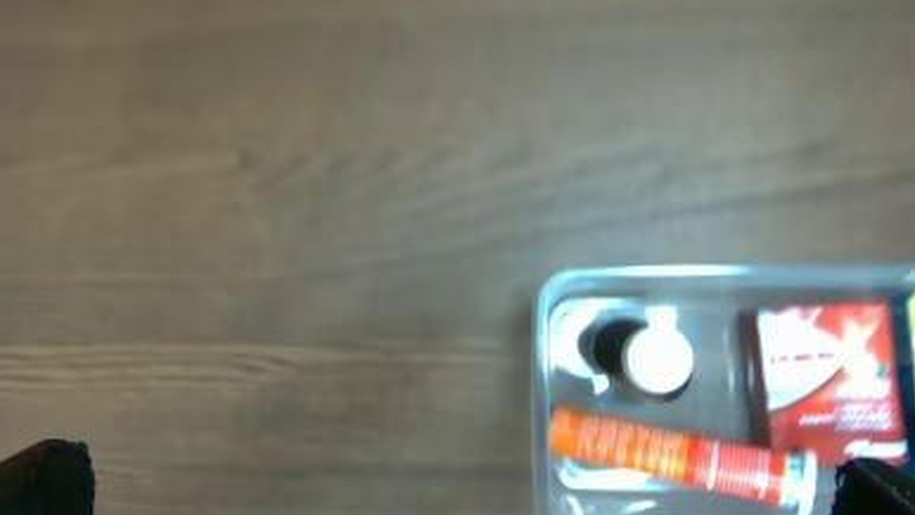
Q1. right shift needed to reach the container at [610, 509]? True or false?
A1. True

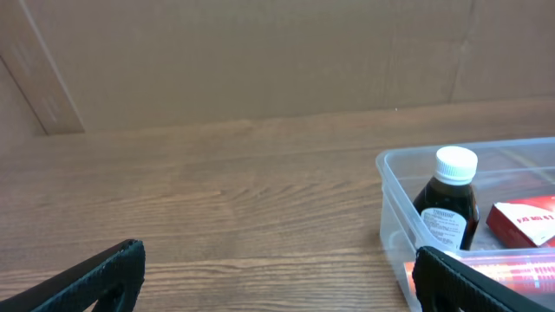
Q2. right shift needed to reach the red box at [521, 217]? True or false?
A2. True

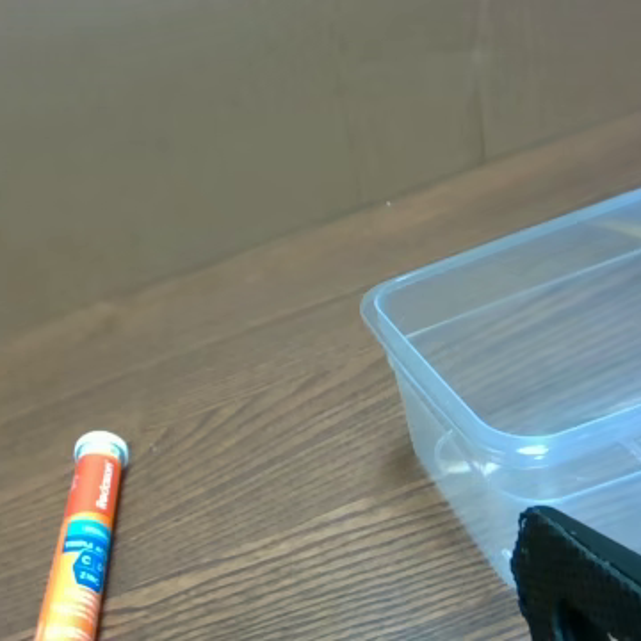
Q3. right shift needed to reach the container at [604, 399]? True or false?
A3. True

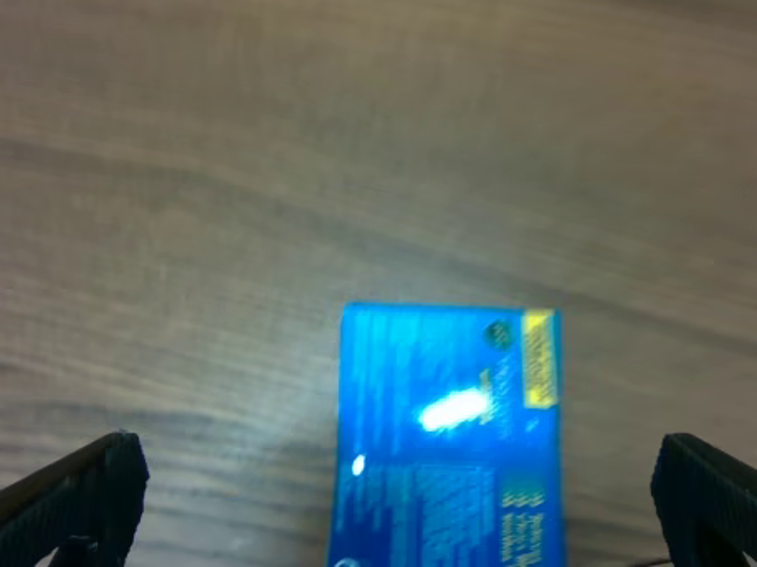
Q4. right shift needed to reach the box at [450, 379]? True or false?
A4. True

